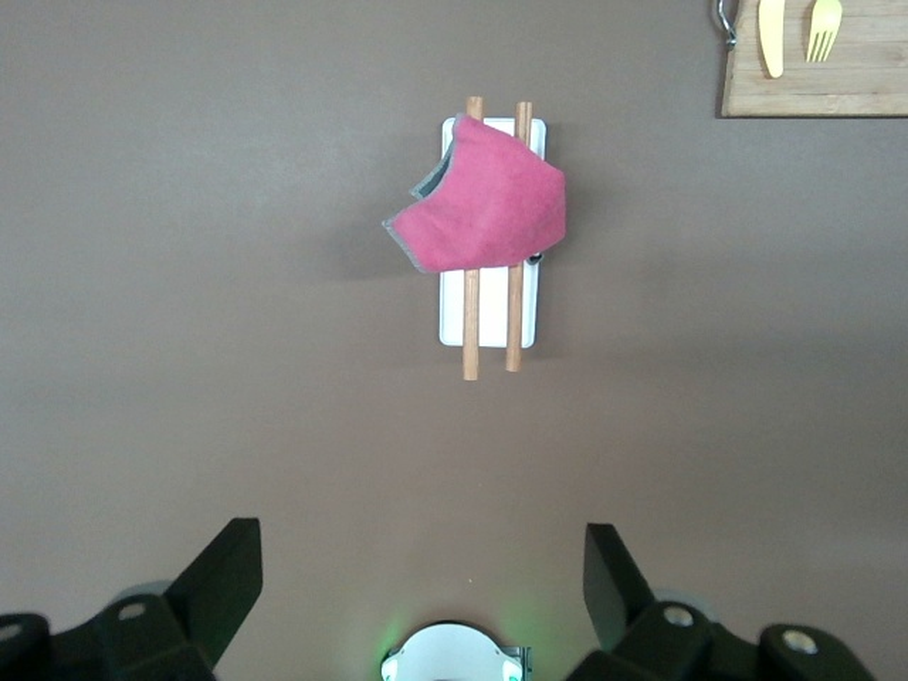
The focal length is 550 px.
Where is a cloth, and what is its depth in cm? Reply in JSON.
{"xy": [490, 206], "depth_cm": 43.4}
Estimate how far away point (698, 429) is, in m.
0.641
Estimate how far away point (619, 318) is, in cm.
61.3
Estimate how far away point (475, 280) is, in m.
0.491
